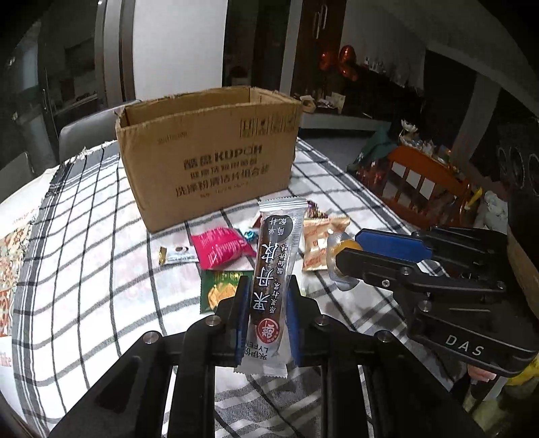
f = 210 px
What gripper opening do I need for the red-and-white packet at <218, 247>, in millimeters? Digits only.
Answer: 40
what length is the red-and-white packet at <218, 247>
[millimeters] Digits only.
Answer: 57
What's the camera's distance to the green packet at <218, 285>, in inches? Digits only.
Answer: 8.2
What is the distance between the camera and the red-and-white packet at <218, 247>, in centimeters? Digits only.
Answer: 21.6
